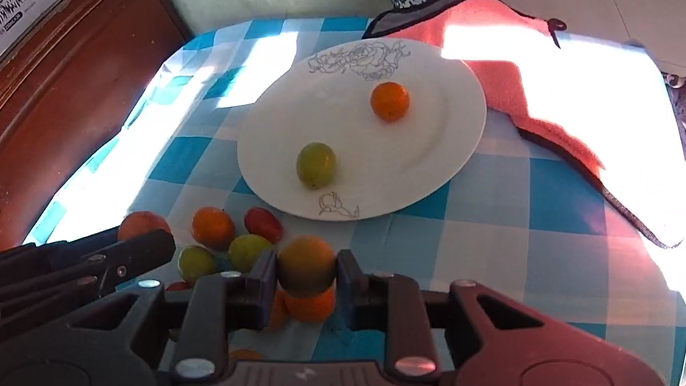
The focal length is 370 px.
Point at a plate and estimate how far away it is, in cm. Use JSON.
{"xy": [439, 144], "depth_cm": 24.9}
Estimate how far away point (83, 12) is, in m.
0.36
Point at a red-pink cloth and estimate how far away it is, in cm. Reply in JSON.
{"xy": [510, 68], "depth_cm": 25.4}
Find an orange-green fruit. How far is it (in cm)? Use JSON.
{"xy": [306, 271], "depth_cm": 13.1}
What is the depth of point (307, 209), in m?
0.25
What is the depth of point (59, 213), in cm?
38.0
